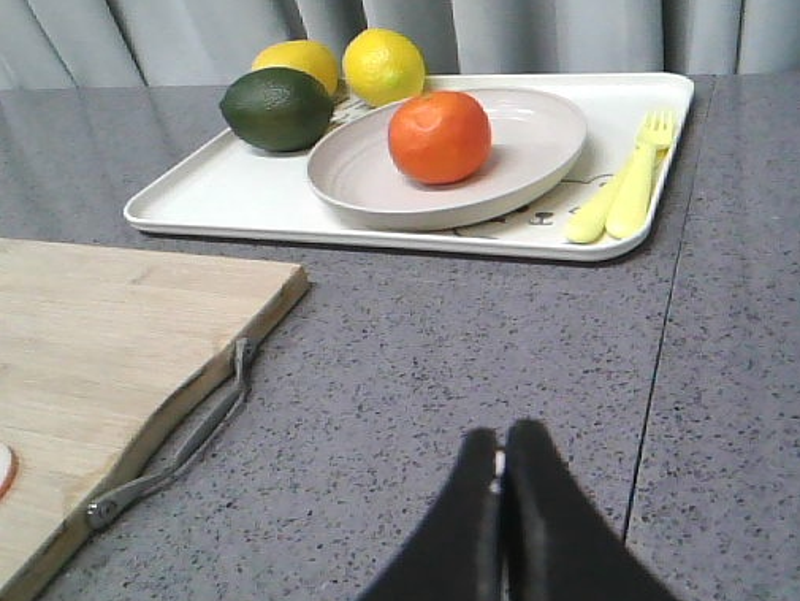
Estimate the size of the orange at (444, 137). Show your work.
Real span ≈ 6.8 cm
Endpoints: (388, 137), (490, 137)
Span in pixels = 490 - 388 = 102 px
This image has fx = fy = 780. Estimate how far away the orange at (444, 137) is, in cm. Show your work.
Distance = focal length * real span / span in pixels = 780 * 6.8 / 102 = 52.0 cm
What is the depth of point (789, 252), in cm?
43.4
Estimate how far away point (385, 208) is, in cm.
52.9
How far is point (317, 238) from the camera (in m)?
0.501
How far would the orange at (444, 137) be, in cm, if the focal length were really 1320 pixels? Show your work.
Distance = focal length * real span / span in pixels = 1320 * 6.8 / 102 = 88.0 cm
